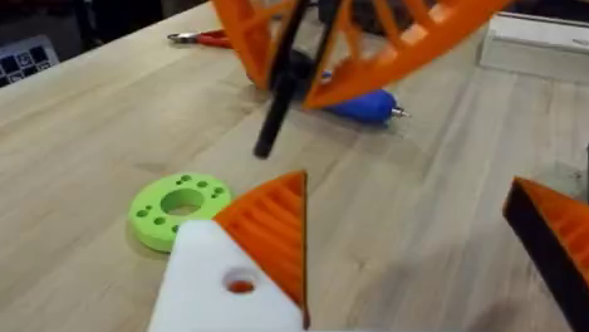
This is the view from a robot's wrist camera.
what depth is the white angular plastic holder at pixel column 195, row 315 at
Use centimetres. Format: JSON

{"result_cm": 11.1}

How far apart, point to point, are the spot at column 455, row 136 and the spot at column 492, row 81 in centimetres? Format: JSON

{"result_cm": 18.8}

Can you tell me whether the spot at column 455, row 136 or the spot at column 492, row 81 is closer to the camera? Format: JSON

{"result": "spot at column 455, row 136"}

The spot at column 214, row 307 and the white angular plastic holder at pixel column 195, row 315: distance in centimetres? Format: JSON

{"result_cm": 0.5}

I'm checking: the spot at column 452, row 177 further than 20 centimetres from the camera? Format: JSON

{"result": true}

Is the spot at column 74, row 162 in excess of 30 centimetres from the lens? Format: JSON

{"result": true}

What depth does the camera see the spot at column 214, row 307 at in centimetres? Format: JSON

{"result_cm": 11.3}

how far the spot at column 74, row 162 from the spot at column 519, row 111
Use centimetres. Format: JSON

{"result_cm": 54.4}

